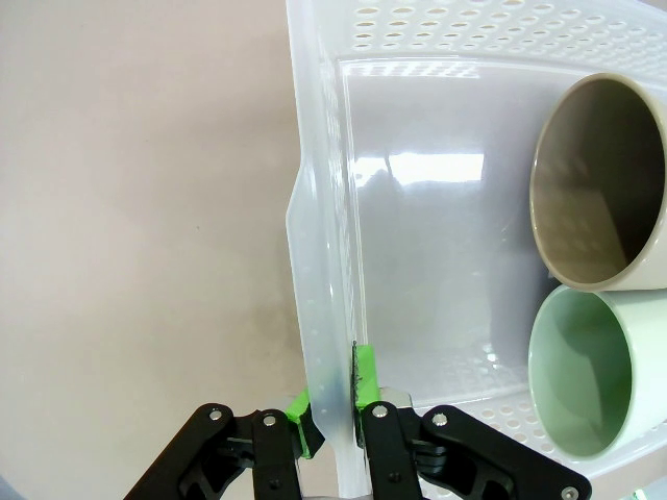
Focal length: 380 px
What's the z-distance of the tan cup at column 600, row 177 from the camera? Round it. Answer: I'd say 15cm.
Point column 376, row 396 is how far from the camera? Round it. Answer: Approximately 11cm.
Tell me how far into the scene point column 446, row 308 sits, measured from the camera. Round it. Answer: It's about 19cm away.
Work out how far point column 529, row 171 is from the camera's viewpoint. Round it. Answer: Its depth is about 17cm.
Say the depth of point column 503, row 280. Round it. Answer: I'd say 18cm.
